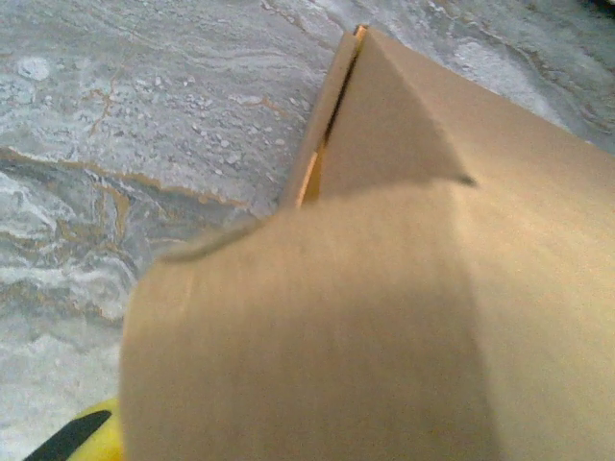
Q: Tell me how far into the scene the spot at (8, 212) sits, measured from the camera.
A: 5.2in.
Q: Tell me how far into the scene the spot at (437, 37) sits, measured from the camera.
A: 8.5in.
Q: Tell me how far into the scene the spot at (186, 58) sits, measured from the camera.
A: 6.5in.
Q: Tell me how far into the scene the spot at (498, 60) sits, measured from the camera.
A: 8.9in.
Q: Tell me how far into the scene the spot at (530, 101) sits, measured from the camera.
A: 9.0in.
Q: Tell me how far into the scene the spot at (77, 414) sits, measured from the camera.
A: 5.0in.
